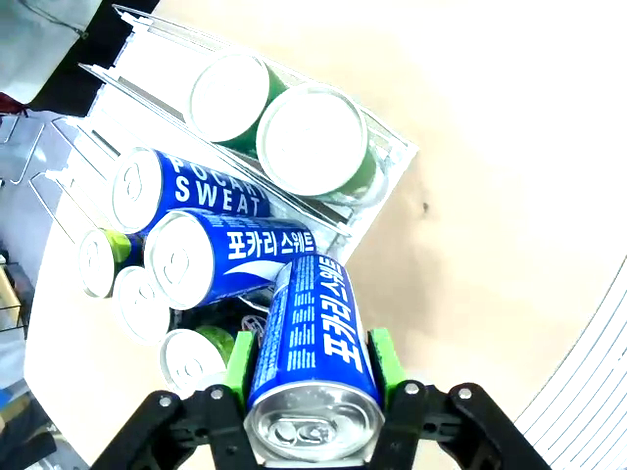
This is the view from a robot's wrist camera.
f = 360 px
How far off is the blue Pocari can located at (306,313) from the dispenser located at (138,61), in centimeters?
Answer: 38.9
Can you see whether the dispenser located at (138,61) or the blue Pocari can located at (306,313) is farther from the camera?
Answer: dispenser
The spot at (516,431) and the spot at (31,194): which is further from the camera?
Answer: spot at (31,194)
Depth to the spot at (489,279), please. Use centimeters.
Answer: 26.8
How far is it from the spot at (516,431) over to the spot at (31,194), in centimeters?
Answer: 249.6
